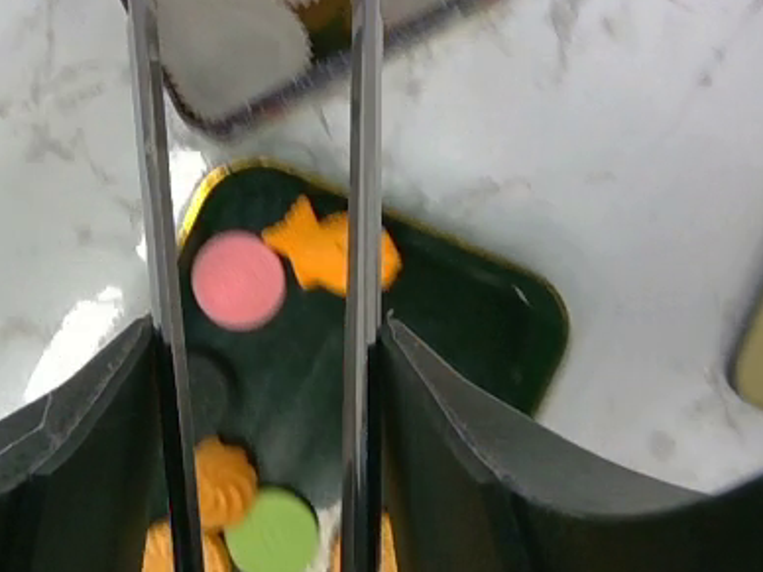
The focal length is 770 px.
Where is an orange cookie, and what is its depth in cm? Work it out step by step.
Position in the image: (225, 470)
Opposite edges: (223, 445), (231, 523)
Size in pixels = √((231 - 223)² + (523 - 445)²) = 78 px
Actual size ≈ 3.6 cm
Distance = focal length · actual size / size in pixels = 770 · 3.6 / 78 = 35.5 cm
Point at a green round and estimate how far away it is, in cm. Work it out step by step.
Position in the image: (272, 545)
Opposite edges: (247, 515), (308, 567)
Size in pixels = √((308 - 247)² + (567 - 515)²) = 80 px
Actual size ≈ 3.8 cm
Distance = focal length · actual size / size in pixels = 770 · 3.8 / 80 = 36.6 cm
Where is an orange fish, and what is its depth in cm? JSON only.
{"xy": [315, 244], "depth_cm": 35.9}
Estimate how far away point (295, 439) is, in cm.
37.4
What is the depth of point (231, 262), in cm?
36.9
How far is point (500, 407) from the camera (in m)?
0.10
